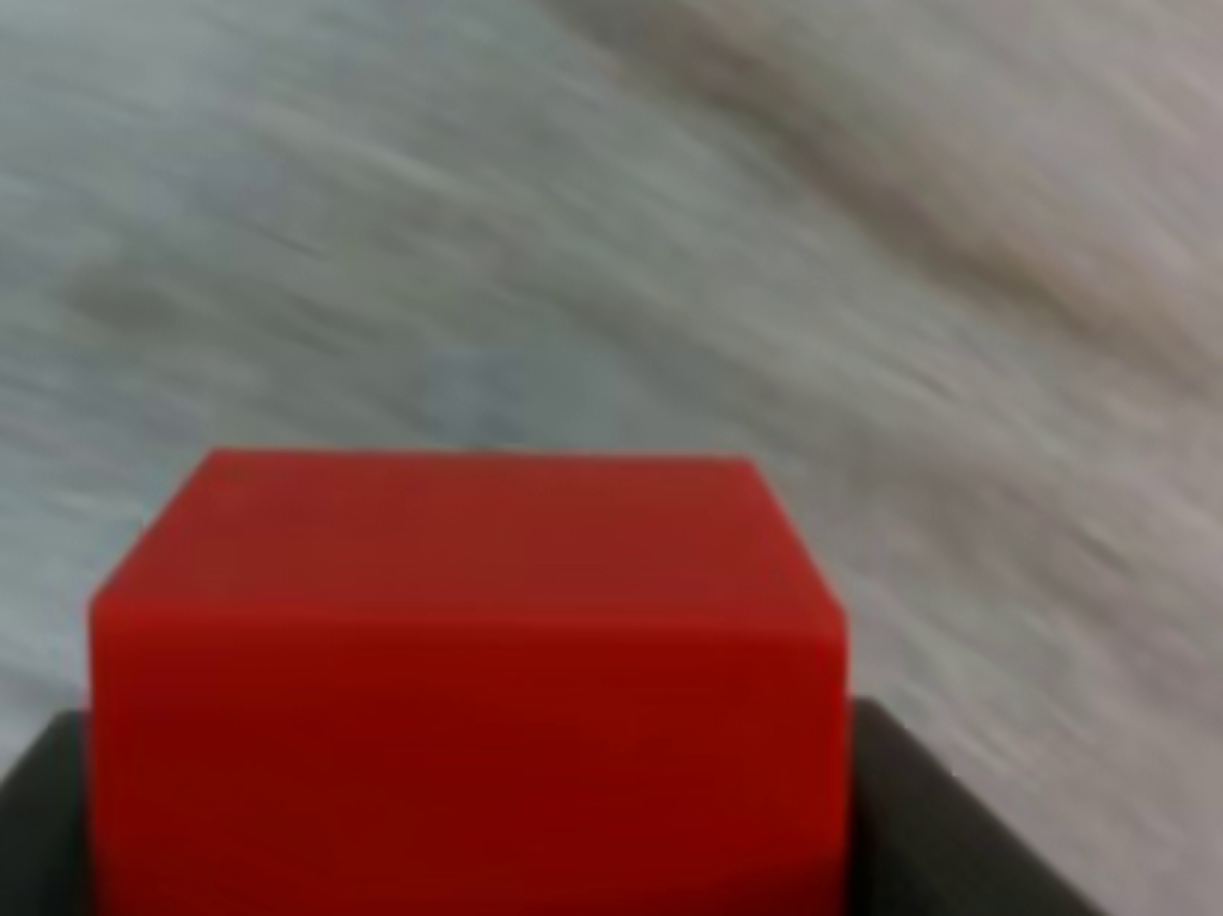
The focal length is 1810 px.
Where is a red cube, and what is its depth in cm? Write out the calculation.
Position in the image: (462, 733)
Endpoints: (90, 733), (846, 733)
Apparent size = 846 - 90 = 756 px
Actual size ≈ 3.9 cm
Depth = focal length × actual size / apparent size = 1810 × 3.9 / 756 = 9.3 cm
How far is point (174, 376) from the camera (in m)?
0.23
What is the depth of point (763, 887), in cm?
9.6
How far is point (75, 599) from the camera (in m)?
0.24
